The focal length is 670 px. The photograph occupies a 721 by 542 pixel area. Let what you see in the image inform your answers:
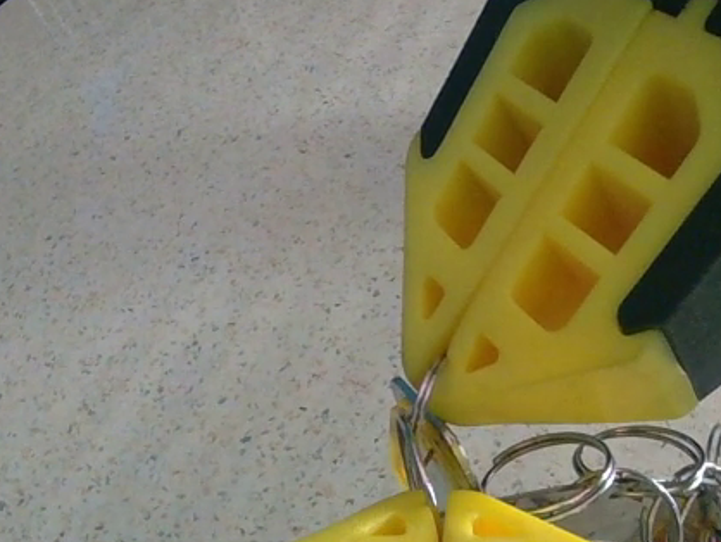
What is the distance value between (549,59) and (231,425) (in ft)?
0.88

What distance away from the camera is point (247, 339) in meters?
0.36

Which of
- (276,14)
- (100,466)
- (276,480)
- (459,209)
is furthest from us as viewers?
(276,14)

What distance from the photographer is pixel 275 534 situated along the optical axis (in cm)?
28.8

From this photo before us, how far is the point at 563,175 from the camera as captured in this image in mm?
84

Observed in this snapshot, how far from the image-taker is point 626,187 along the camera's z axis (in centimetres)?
7.8

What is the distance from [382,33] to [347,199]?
0.547 feet

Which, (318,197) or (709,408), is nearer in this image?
(709,408)

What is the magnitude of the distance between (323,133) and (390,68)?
0.07 m

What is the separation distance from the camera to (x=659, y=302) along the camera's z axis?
0.238ft

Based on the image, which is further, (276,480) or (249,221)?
(249,221)

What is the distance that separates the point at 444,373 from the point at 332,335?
251 mm

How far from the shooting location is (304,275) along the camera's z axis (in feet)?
1.23

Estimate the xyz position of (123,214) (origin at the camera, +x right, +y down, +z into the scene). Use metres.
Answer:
(-0.147, -0.035, 0.436)

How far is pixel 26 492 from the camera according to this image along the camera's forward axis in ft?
1.08

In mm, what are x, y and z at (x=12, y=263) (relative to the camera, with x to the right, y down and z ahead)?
(-210, -4, 431)

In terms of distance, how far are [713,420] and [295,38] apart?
1.308 ft

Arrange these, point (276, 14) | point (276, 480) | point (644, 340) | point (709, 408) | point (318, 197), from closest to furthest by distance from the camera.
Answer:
point (644, 340)
point (709, 408)
point (276, 480)
point (318, 197)
point (276, 14)

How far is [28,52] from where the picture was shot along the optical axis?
23.21 inches

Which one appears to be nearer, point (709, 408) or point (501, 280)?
point (501, 280)

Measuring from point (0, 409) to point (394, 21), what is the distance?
363 millimetres

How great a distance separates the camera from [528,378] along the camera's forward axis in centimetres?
8.5

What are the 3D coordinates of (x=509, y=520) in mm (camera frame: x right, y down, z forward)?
(18, 30, 79)
